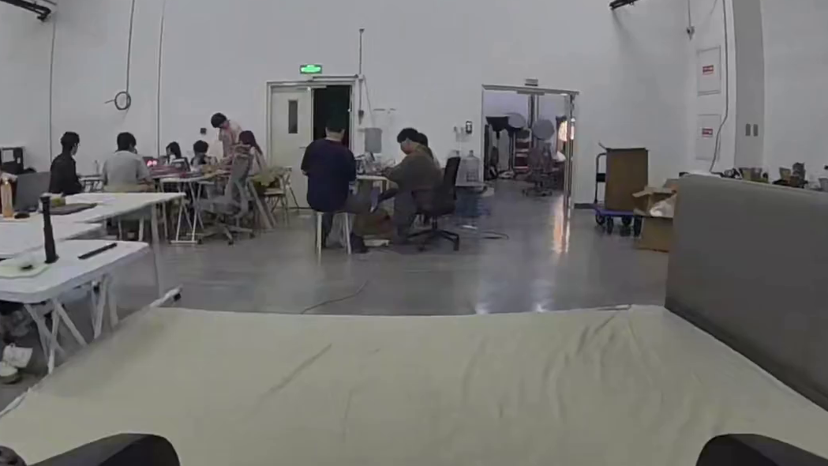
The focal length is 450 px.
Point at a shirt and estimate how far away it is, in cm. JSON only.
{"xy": [328, 163], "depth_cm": 412.1}
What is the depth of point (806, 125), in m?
5.28
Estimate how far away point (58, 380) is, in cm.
87.4
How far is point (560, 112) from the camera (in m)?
7.57
